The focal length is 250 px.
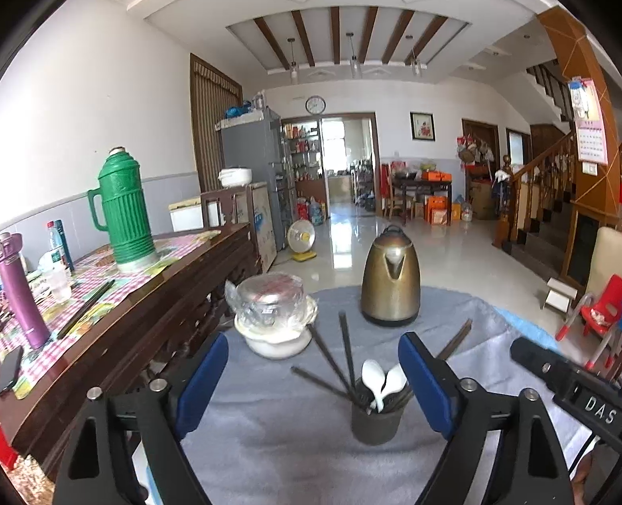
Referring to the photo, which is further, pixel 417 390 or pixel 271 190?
pixel 271 190

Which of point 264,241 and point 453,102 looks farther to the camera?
point 453,102

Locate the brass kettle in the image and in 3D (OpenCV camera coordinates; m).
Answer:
(390,282), at (0.178, 0.067, 0.526)

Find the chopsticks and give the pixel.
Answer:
[347,354]

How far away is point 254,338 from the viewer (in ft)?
1.483

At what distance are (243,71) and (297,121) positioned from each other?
1.520m

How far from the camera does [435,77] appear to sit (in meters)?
3.216

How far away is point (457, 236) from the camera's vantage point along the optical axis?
307.0 cm

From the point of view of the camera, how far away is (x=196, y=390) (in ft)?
0.237

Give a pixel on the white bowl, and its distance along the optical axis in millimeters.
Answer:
(277, 341), 439 millimeters

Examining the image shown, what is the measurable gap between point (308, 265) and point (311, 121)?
10.029 feet

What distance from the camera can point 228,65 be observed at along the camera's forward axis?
8.399 ft

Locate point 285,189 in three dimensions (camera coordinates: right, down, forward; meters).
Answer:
(-0.353, -0.888, 3.351)

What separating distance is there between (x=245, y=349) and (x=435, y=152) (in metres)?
4.865

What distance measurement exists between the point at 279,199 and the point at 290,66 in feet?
6.574

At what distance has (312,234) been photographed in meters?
2.706

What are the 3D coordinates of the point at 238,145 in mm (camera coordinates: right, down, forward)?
(-864, -1304, 2664)

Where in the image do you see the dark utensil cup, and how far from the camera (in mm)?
[375, 419], 248 mm

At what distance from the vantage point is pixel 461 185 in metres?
4.158

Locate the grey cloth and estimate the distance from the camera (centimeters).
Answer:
(271,445), 28.9 centimeters

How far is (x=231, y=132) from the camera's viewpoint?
8.588ft
